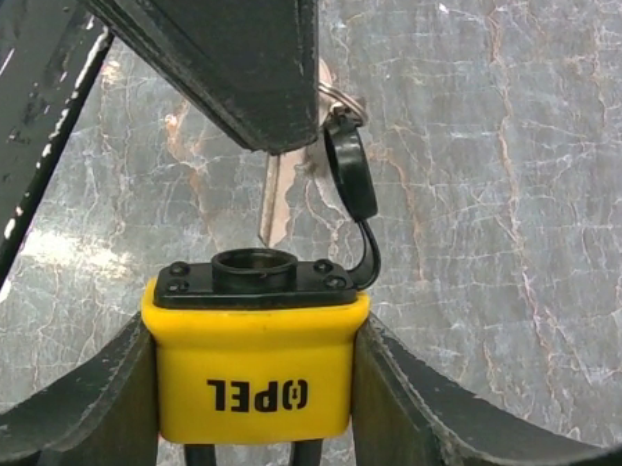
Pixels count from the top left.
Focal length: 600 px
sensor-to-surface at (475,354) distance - 259 mm
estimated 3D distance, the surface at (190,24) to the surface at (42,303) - 183 mm
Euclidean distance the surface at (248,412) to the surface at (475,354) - 155 mm
